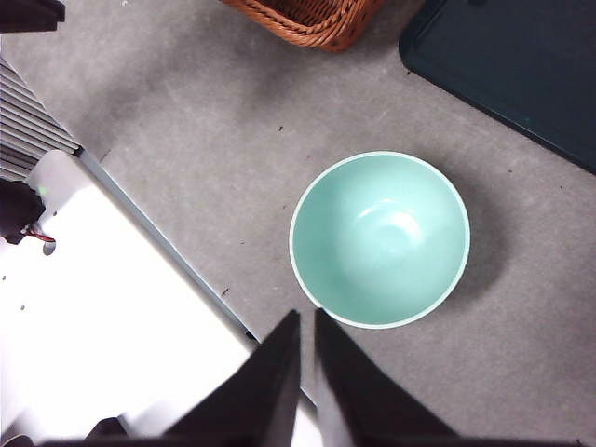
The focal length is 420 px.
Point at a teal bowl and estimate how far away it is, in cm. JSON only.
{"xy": [379, 228], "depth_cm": 33.4}
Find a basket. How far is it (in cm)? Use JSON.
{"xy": [330, 25], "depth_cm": 32.2}
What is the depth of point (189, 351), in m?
0.368
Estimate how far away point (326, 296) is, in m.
0.299
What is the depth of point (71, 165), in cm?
47.9
